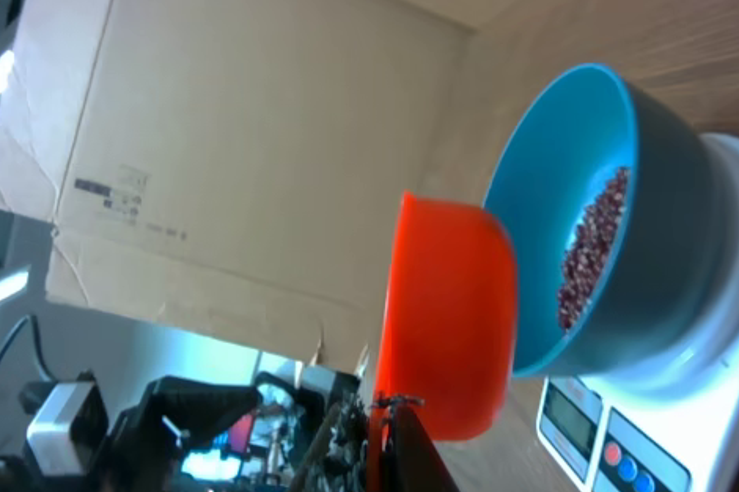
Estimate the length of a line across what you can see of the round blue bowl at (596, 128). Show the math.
Real size ≈ 15.1 cm
Edge pixels: (580, 67), (631, 362)
Apparent size = √((631 − 580)² + (362 − 67)²) = 299 px
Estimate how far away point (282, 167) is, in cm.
103.4
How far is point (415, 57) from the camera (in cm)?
100.1
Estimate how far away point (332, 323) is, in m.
1.132
